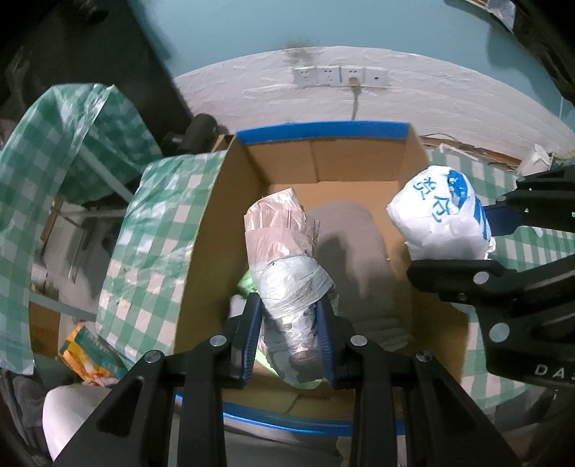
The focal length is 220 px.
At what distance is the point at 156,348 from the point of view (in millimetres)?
265

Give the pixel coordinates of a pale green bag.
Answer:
(248,282)

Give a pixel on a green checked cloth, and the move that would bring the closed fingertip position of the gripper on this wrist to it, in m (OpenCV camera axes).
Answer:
(151, 234), offset (-0.251, -0.050, 0.227)

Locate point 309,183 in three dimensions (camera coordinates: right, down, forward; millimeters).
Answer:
(37, -90, 331)

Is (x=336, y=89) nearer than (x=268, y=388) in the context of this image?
No

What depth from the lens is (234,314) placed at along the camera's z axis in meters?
0.220

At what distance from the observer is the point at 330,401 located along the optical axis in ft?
0.589

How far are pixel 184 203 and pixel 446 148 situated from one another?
103.2 cm

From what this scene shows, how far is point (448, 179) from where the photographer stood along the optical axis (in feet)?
0.258

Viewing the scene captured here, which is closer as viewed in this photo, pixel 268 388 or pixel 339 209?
pixel 268 388

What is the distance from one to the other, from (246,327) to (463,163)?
41.0 cm

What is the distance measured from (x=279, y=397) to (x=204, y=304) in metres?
0.121

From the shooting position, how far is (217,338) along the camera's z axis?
8.0cm

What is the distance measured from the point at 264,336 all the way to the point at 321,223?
0.180 metres

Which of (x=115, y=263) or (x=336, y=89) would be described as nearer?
(x=115, y=263)

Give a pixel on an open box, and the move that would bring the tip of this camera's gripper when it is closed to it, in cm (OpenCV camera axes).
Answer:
[230,223], offset (-6.5, -5.7, 12.3)

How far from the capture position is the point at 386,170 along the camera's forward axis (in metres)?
0.281

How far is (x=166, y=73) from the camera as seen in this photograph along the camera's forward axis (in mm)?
599

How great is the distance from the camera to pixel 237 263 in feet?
0.875

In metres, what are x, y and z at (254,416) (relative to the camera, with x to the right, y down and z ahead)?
(-0.022, 0.123, 0.118)

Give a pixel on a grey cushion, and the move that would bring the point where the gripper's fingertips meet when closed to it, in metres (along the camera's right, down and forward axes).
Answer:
(352,244), offset (0.075, -0.032, 0.111)
